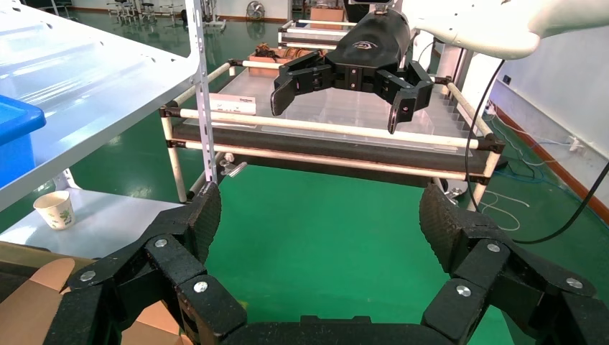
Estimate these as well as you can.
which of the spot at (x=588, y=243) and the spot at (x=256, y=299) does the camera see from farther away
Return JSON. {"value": "spot at (x=588, y=243)"}
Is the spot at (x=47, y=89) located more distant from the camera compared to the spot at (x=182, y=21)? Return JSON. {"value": false}
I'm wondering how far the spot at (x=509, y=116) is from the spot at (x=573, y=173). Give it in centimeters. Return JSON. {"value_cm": 98}
